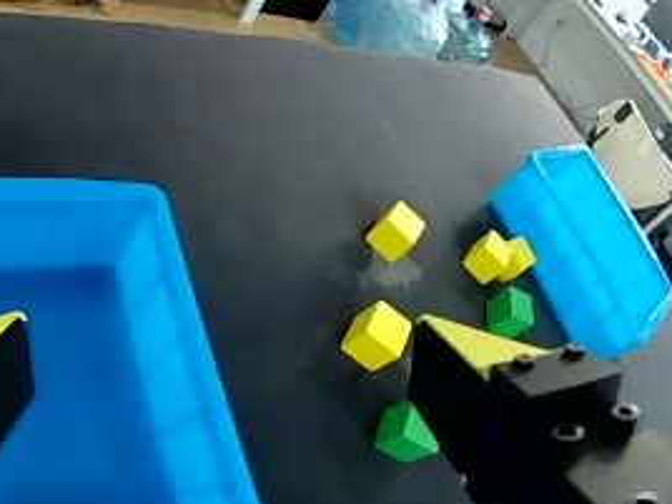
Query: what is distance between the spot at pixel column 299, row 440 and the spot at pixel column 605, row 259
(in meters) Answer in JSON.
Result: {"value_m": 0.475}
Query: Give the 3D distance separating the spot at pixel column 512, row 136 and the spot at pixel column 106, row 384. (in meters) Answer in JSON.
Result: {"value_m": 0.613}
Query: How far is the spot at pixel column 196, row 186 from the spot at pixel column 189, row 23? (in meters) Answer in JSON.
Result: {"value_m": 1.467}
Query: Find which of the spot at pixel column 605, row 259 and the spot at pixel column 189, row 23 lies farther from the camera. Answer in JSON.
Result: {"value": "spot at pixel column 189, row 23"}
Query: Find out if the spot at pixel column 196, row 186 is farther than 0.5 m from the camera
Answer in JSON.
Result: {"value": false}
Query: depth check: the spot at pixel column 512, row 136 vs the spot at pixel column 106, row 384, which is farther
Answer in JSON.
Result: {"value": "spot at pixel column 512, row 136"}
